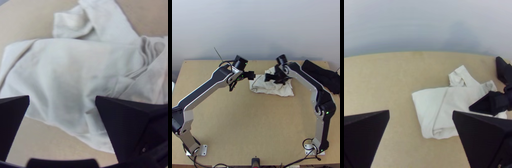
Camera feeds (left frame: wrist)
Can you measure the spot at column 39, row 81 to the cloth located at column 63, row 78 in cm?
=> A string stretched from the spot at column 39, row 81 to the cloth located at column 63, row 78 would measure 3.2cm.
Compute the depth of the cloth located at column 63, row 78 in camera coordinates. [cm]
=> The z-distance from the camera to the cloth located at column 63, row 78 is 12.1cm.
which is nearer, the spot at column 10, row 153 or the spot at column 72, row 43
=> Comparing how far the spot at column 10, row 153 and the spot at column 72, row 43 are from the camera, the nearer is the spot at column 72, row 43.
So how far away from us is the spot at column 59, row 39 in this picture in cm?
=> The z-distance from the camera to the spot at column 59, row 39 is 13.4cm.
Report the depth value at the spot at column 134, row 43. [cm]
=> The camera is separated from the spot at column 134, row 43 by 11.7cm.
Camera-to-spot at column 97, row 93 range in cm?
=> The spot at column 97, row 93 lies at roughly 12.3cm from the camera.
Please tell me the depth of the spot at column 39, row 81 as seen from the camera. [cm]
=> The distance between the camera and the spot at column 39, row 81 comes out to 12.7cm.
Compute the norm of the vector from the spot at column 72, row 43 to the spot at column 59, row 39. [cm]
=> The spot at column 72, row 43 and the spot at column 59, row 39 are 2.2cm apart.
